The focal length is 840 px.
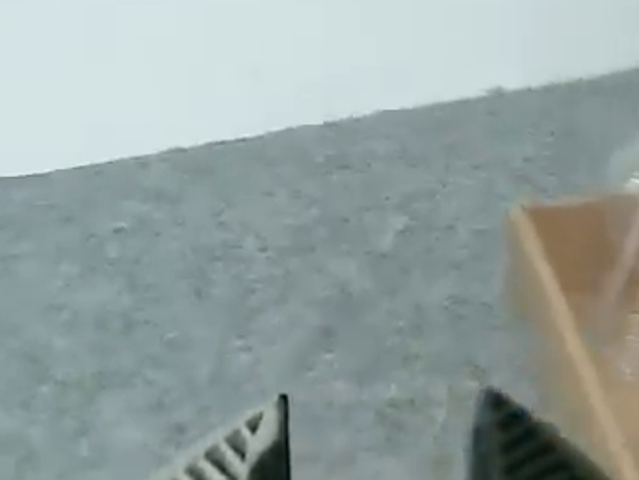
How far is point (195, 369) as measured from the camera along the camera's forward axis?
0.353 m

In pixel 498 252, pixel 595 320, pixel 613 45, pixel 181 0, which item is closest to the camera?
pixel 595 320

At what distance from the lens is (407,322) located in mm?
363

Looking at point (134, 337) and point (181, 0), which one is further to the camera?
point (181, 0)

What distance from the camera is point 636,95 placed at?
1.657ft

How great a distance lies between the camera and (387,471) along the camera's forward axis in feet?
0.987

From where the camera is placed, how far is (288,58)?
1.585ft

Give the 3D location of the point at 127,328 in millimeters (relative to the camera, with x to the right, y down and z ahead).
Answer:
(-85, 39, 378)

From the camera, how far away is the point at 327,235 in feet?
1.372

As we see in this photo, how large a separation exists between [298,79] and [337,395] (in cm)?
22.2

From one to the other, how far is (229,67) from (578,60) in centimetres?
21.9

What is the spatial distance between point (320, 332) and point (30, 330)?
0.130m

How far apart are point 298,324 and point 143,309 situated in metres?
0.072

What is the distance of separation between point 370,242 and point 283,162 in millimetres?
91

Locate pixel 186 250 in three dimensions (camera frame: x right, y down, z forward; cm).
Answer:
(-6.5, 0.5, 41.9)

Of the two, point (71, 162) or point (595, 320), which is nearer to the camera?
point (595, 320)

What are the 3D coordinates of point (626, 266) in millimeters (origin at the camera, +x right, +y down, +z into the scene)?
(111, 10, 295)

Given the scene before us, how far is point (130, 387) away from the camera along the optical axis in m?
0.348

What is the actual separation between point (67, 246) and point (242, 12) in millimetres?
155

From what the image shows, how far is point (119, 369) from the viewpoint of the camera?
1.172 ft

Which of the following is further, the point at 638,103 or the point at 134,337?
the point at 638,103

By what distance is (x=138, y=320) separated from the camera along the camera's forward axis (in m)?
0.381

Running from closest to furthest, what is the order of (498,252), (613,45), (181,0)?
(498,252)
(181,0)
(613,45)
